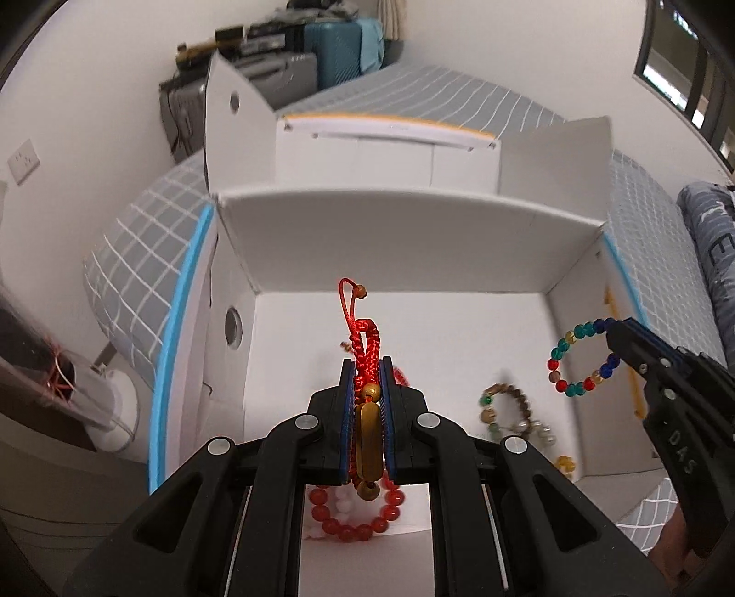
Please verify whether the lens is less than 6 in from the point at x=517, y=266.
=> No
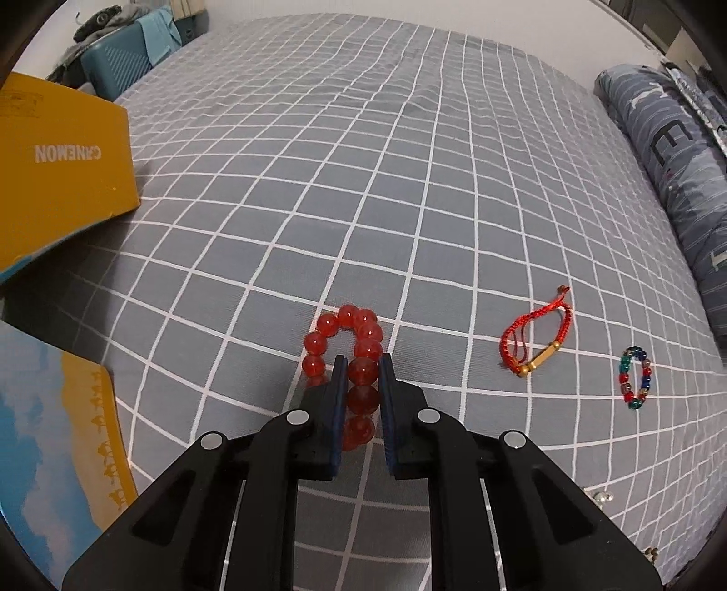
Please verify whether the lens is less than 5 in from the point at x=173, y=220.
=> No
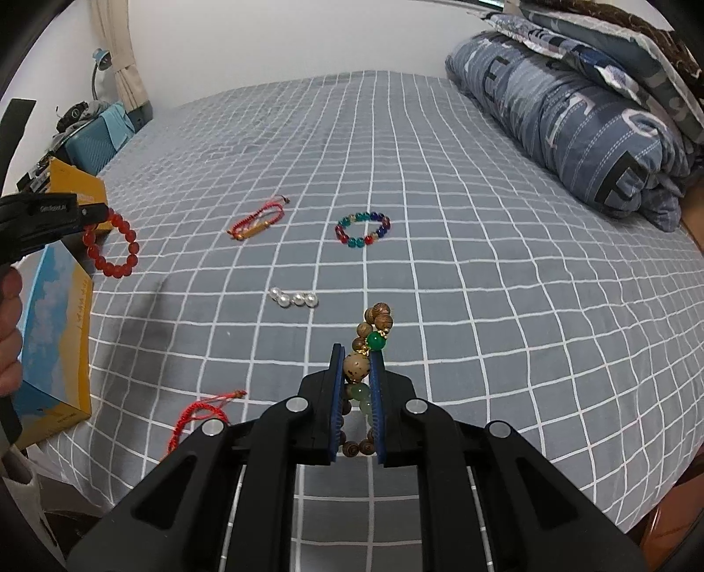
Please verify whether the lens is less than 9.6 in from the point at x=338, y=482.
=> Yes
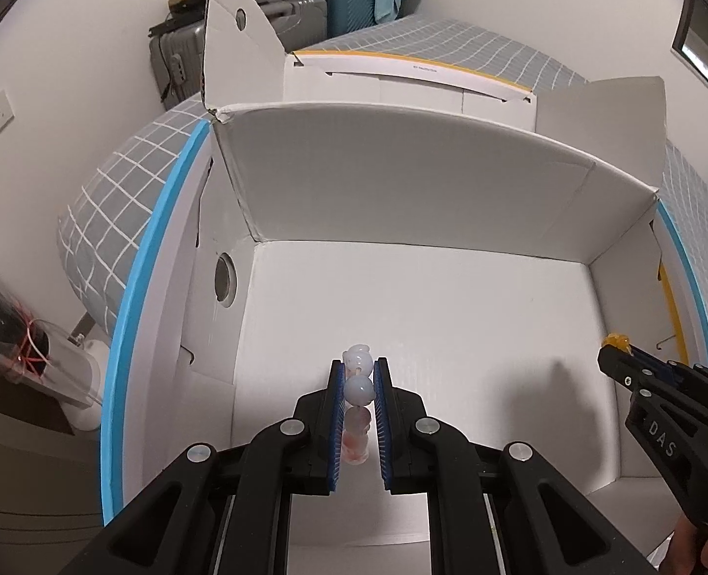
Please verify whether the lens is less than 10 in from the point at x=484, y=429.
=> Yes
